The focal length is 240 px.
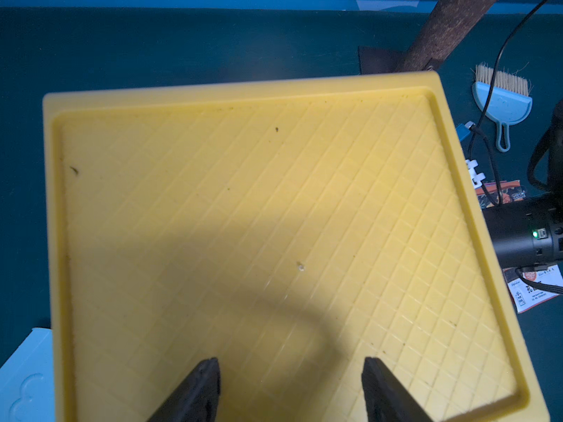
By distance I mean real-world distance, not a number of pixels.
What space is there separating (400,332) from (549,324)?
0.449 metres

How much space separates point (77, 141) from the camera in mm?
115

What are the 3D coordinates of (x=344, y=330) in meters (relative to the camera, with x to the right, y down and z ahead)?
(0.029, 0.052, 0.106)

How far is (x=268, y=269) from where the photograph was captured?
10.9cm

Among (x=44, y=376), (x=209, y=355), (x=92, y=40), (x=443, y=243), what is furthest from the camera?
(x=92, y=40)

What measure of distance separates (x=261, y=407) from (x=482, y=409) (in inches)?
4.10

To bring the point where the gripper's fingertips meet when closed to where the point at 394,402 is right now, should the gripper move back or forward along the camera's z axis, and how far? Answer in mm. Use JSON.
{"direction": "back", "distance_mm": 31}

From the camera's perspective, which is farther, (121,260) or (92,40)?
(92,40)

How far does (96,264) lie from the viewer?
0.341 ft

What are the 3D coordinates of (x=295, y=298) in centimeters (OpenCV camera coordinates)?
(0.7, 3.8, 10.8)

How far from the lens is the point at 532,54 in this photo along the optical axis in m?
0.454

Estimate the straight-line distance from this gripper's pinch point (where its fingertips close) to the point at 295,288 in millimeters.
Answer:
25

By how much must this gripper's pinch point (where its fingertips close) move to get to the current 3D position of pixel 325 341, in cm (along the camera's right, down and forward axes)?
(1.5, 0.2, 1.1)

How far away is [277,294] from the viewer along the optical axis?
0.107 meters

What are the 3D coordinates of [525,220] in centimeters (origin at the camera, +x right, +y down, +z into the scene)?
(21.4, 0.8, 19.5)

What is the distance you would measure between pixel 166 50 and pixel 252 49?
0.420 feet

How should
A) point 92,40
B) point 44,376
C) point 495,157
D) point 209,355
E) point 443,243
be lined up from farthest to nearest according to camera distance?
point 495,157 → point 92,40 → point 44,376 → point 443,243 → point 209,355

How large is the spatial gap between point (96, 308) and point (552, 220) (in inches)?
12.54

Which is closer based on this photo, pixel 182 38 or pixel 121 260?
pixel 121 260

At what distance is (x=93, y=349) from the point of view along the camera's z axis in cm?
9.7

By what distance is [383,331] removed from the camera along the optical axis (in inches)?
4.24

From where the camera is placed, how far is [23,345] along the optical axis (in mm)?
266

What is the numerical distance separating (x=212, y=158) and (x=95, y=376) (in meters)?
0.097

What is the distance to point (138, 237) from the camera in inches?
4.25

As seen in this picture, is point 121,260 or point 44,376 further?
point 44,376

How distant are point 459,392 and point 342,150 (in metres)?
0.124

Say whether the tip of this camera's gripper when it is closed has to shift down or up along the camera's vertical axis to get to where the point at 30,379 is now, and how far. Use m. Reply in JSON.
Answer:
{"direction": "down", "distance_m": 0.115}
